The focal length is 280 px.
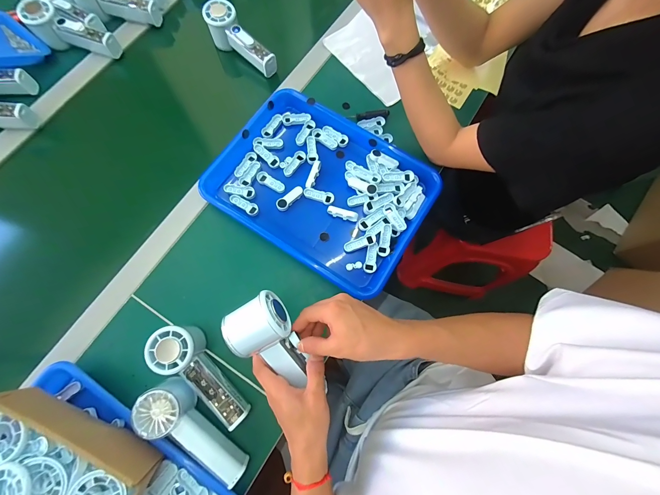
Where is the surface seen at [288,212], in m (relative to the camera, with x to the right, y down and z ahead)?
(-0.069, -0.059, 0.478)

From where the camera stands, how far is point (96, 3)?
52.2 cm

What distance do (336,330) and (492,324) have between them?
174mm

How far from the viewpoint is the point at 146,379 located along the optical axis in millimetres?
398

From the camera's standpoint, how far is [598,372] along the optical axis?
0.234 meters

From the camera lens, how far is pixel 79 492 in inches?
12.10

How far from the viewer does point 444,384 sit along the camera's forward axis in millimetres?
437

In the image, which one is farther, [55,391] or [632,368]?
[55,391]

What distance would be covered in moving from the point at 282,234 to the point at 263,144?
161mm

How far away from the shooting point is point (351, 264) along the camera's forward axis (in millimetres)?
448

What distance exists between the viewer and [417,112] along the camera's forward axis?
425 millimetres

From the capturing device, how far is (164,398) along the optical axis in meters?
0.349

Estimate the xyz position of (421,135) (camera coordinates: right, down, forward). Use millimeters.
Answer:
(145, -178, 452)

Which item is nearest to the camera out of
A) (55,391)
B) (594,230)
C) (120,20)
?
(55,391)

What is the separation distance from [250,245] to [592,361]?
1.430ft

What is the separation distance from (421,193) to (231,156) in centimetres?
32.1

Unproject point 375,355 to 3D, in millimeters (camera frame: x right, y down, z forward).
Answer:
(48, 114, 301)

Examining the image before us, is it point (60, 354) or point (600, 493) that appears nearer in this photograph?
point (600, 493)

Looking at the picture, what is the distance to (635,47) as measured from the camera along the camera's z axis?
271 millimetres

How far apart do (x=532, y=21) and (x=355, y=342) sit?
0.543 meters

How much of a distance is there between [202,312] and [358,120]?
0.417 metres

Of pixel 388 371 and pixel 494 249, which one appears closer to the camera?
pixel 388 371

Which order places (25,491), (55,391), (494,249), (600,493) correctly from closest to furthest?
1. (600,493)
2. (25,491)
3. (55,391)
4. (494,249)
